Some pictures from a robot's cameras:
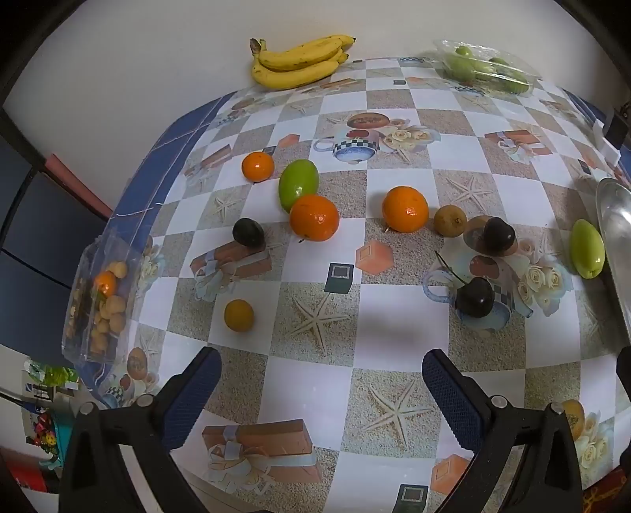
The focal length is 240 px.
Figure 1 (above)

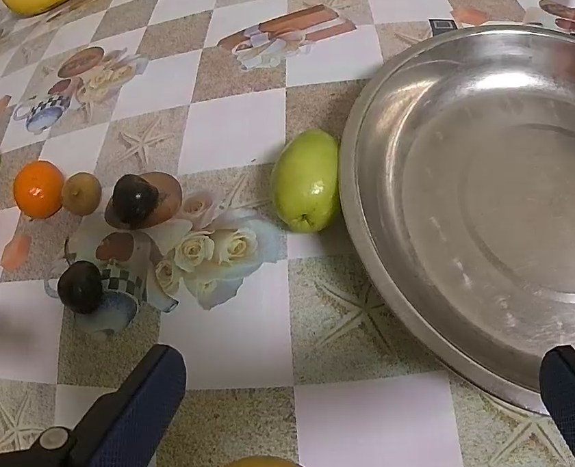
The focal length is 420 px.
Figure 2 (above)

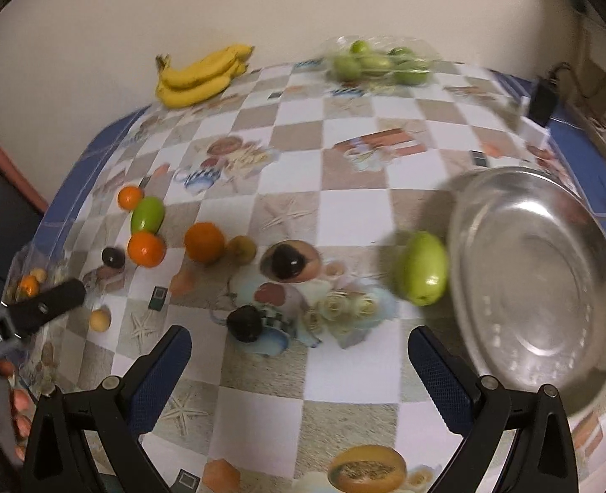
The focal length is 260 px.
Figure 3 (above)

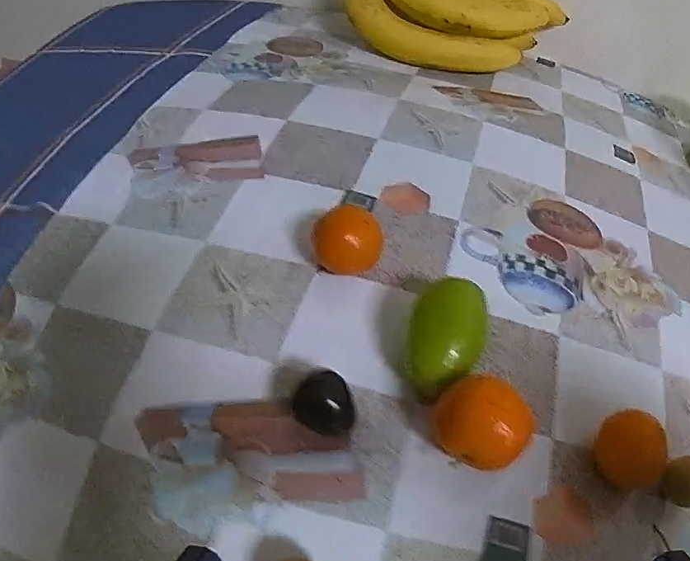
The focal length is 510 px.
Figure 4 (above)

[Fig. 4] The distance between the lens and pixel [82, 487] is 187 mm.
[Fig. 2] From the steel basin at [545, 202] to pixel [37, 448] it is 233 mm.
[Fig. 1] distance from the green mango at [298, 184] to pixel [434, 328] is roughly 161 mm
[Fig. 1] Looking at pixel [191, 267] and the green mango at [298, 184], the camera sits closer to the green mango at [298, 184].
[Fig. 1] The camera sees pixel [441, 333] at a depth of 152 mm.
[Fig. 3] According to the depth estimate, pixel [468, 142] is 244 mm from the camera.
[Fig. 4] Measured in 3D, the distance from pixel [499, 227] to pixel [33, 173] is 331 mm.
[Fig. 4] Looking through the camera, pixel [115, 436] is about 204 mm away.
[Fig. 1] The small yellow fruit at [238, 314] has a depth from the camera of 181 mm.
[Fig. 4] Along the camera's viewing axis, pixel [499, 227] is 300 mm out.
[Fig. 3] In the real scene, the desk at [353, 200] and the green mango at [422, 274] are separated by 105 mm, point to point.
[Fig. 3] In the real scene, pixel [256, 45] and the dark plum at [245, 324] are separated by 537 mm, point to point.
